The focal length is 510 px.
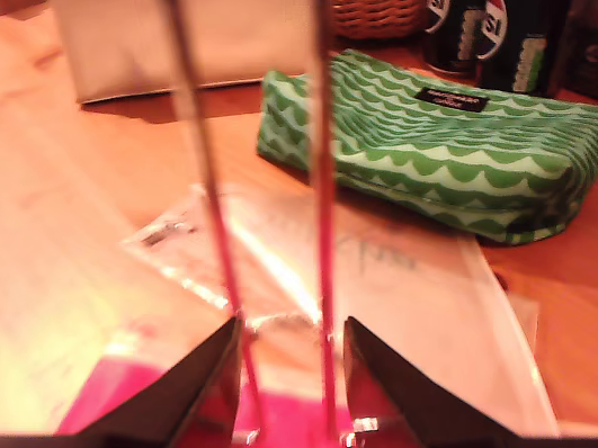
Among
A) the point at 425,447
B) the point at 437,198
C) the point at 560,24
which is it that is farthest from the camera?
the point at 560,24

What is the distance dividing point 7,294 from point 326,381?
0.628 feet

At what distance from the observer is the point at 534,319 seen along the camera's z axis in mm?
259

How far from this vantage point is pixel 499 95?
1.268 feet

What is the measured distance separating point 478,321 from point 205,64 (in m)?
0.320

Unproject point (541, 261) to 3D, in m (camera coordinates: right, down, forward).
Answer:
(0.134, 0.021, 0.288)

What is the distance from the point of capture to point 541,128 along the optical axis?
318 mm

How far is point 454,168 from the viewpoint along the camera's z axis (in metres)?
0.278

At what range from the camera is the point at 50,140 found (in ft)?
1.371

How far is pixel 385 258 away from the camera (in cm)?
29.5

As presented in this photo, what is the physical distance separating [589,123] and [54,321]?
34.3 cm

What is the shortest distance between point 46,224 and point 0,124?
168mm

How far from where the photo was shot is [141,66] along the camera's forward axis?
1.458ft

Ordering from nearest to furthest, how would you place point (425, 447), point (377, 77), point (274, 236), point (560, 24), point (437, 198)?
point (425, 447), point (437, 198), point (274, 236), point (560, 24), point (377, 77)

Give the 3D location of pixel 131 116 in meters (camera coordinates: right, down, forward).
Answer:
(-0.145, -0.093, 0.439)

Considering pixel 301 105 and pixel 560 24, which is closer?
pixel 301 105

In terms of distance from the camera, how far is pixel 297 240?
1.017 feet

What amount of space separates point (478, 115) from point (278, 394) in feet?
0.817

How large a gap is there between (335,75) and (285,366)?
247mm

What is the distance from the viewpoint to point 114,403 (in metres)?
0.234

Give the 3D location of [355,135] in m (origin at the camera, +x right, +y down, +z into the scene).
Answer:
(0.036, -0.057, 0.328)

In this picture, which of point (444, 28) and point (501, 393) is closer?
point (501, 393)

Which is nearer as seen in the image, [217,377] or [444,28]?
[217,377]
